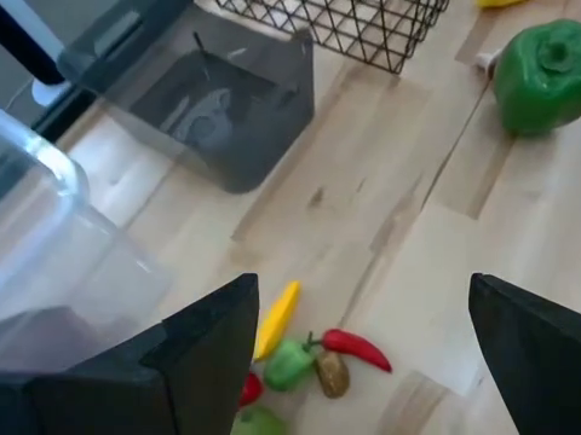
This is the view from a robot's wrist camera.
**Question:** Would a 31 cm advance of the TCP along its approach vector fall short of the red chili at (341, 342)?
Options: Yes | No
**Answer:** No

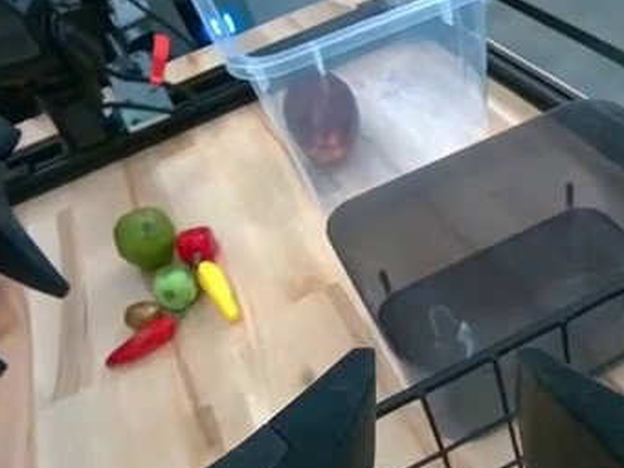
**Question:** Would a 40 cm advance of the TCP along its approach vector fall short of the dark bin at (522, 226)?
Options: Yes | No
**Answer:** No

